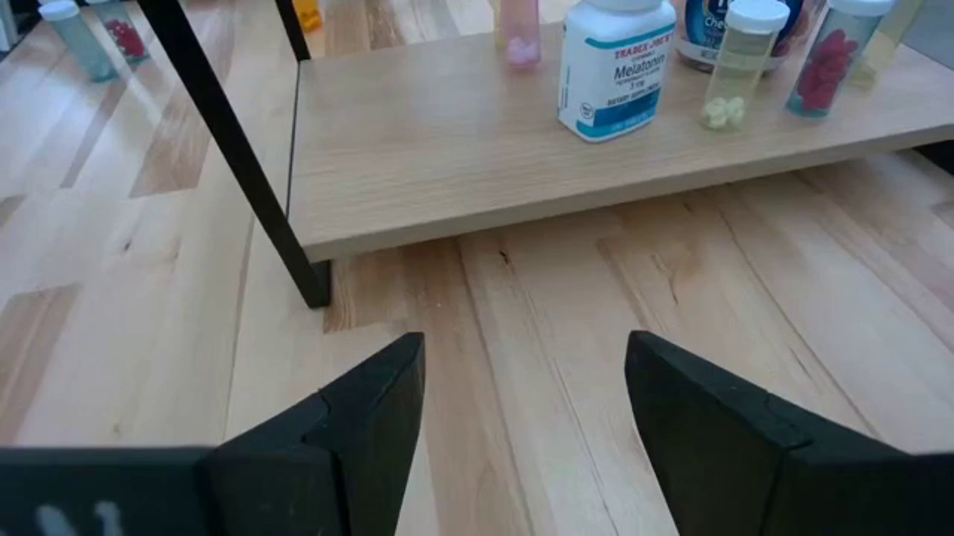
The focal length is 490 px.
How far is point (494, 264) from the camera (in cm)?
27.5
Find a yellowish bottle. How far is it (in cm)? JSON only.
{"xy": [866, 79], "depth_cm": 29.1}
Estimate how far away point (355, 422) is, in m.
0.067
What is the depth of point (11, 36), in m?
0.514
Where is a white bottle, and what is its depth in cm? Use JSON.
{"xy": [617, 30], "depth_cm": 22.3}
